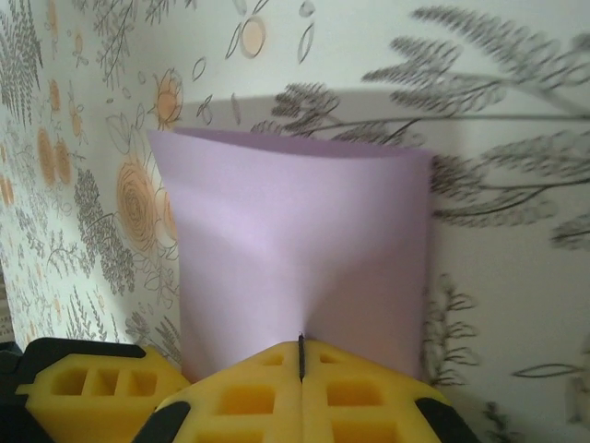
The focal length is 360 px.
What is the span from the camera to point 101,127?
0.558 feet

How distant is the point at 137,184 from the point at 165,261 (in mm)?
36

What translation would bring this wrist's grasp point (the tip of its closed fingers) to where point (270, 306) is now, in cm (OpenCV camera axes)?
(-0.9, -1.2, 0.7)

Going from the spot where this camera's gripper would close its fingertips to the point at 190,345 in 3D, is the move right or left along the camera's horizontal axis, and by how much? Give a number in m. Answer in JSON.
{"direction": "left", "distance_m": 0.043}

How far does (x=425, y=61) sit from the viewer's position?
6.2cm

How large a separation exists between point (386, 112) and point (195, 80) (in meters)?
0.07

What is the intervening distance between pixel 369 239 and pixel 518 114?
0.03 m

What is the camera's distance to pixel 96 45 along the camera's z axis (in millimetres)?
160

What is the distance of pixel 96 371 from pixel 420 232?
4.84 inches

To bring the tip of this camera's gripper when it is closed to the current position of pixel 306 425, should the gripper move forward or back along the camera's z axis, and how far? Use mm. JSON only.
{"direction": "back", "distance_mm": 38}

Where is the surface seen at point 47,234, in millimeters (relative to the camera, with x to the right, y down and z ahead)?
(-202, 11, 287)

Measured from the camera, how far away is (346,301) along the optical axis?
81 mm

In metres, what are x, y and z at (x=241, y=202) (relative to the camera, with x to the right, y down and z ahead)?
(-0.015, -0.005, 0.097)

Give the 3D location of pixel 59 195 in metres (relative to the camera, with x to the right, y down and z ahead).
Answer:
(-0.162, -0.018, 0.242)

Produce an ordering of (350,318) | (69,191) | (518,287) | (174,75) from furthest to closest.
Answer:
(69,191) > (174,75) > (350,318) > (518,287)

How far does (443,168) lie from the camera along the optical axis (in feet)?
0.21

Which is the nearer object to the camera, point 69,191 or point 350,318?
point 350,318

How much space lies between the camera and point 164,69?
123mm

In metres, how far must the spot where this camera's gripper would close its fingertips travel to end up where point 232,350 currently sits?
0.04

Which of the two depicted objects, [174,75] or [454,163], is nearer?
[454,163]

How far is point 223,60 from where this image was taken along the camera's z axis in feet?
0.33

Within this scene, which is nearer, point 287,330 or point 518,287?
point 518,287

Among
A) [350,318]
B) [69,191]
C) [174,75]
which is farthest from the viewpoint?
[69,191]

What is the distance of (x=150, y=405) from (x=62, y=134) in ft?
0.57

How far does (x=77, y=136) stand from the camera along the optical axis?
0.20m

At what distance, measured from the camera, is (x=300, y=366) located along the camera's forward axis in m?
0.07
